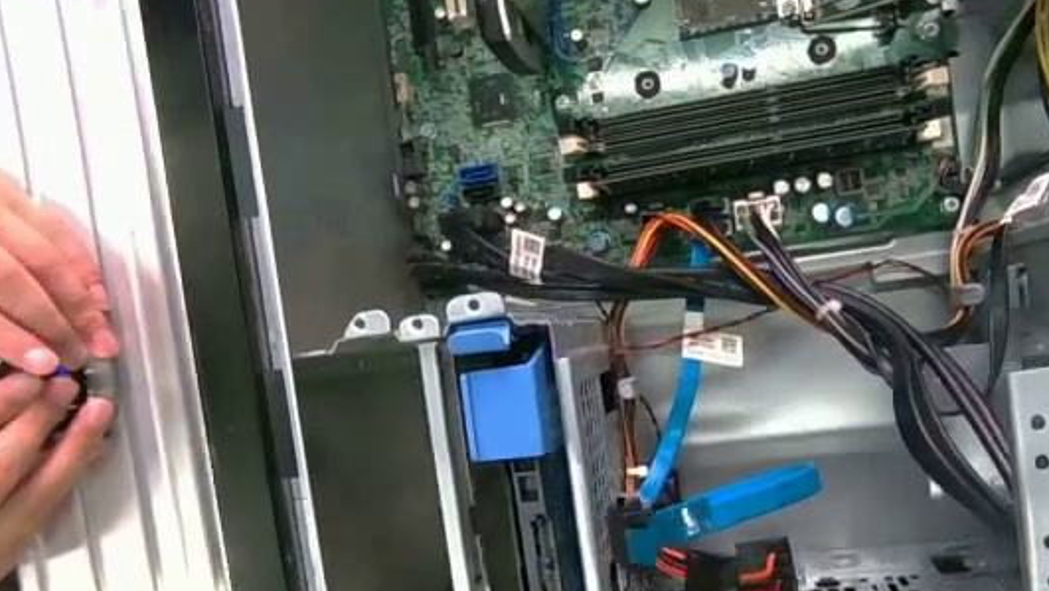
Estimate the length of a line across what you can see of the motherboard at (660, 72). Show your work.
Physical span ≈ 24.3 cm
Edges: (394, 72), (949, 72)
Span in pixels = 949 − 394 = 555 px
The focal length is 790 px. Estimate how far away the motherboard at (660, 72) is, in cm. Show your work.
Depth = focal length × physical span / span in pixels = 790 × 24.3 / 555 = 34.6 cm
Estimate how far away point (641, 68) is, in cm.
34.7
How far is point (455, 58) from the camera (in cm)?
36.4
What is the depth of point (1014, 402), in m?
0.19
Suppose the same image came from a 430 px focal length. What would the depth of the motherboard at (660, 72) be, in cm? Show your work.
Depth = focal length × physical span / span in pixels = 430 × 24.3 / 555 = 18.8 cm
